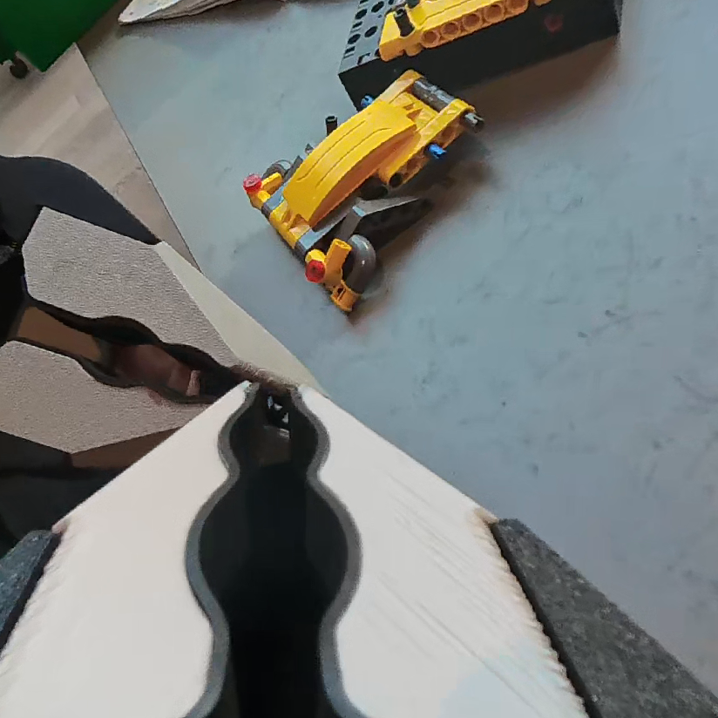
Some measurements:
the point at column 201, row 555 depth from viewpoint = 8.7 cm
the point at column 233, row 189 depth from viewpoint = 35.3 cm
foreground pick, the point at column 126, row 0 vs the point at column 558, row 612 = the point at column 558, row 612
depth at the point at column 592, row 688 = 7.2 cm
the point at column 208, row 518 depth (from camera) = 9.3 cm
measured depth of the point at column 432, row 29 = 28.6 cm
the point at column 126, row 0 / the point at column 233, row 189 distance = 32.0 cm
